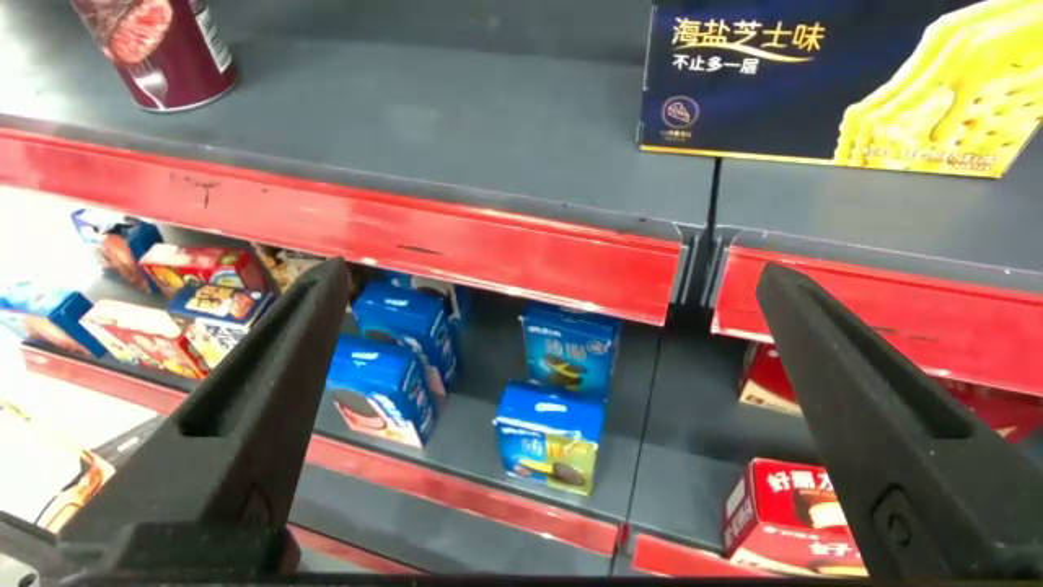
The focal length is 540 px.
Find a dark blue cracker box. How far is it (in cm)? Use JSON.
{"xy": [548, 423], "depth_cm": 48.7}
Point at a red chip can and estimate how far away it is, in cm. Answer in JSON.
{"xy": [157, 39], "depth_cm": 30.5}
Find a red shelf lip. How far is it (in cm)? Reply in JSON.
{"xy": [527, 514], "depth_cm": 58.4}
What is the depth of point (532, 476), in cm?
56.3
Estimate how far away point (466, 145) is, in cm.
29.5
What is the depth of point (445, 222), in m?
0.272
